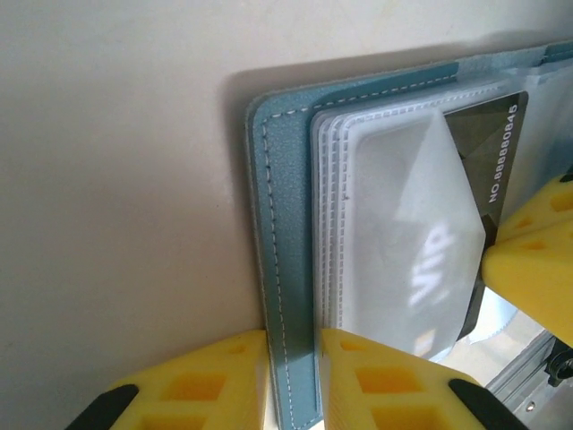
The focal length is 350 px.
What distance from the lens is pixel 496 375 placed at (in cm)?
22.2

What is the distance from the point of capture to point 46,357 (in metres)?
0.062

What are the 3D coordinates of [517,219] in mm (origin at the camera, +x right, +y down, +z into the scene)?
(74, 1, 113)

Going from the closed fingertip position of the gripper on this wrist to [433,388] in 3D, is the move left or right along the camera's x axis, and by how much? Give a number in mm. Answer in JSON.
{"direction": "right", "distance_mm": 24}

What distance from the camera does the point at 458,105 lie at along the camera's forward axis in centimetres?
7.8

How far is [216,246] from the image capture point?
0.238ft

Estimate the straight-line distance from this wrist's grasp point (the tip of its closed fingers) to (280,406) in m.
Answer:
0.022

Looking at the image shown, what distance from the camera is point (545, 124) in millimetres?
106

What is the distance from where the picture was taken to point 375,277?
0.282 feet

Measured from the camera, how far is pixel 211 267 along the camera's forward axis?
7.4 centimetres

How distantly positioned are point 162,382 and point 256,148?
47mm

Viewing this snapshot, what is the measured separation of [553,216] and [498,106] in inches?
1.82

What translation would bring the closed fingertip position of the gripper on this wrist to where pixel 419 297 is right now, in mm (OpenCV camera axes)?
(36, -11, 5)

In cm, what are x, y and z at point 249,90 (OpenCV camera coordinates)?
(-0.7, -2.3, 6.4)

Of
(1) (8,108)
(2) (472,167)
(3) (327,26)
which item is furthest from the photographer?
(2) (472,167)

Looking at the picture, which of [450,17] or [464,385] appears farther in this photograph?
[450,17]

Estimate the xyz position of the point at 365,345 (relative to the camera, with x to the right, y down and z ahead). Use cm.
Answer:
(1.8, 2.9, 7.8)

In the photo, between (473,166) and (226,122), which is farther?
(473,166)

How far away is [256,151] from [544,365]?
13.11 inches

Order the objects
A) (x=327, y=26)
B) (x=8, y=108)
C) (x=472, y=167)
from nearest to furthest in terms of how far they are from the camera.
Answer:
(x=8, y=108)
(x=327, y=26)
(x=472, y=167)

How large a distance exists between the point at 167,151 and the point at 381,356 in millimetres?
58

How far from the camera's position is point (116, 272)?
6.3 centimetres

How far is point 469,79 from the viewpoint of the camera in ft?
0.283

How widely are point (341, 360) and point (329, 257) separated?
0.070 feet

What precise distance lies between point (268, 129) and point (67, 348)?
5.4cm

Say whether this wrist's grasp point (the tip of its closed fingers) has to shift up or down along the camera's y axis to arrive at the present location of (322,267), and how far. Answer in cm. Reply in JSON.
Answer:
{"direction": "up", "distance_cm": 2.3}

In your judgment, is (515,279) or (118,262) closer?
(118,262)
